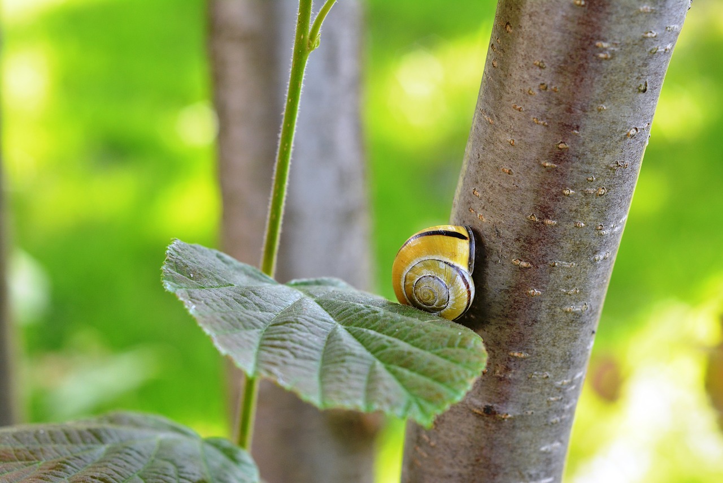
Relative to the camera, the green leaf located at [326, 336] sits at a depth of 0.22m.
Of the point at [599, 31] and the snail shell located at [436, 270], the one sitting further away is the snail shell located at [436, 270].
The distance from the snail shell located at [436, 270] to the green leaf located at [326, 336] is 0.04m.
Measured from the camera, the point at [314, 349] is 0.21m away.
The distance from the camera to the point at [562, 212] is 0.22m.
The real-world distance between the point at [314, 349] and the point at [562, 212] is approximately 0.06m.
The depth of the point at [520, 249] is 0.22m.
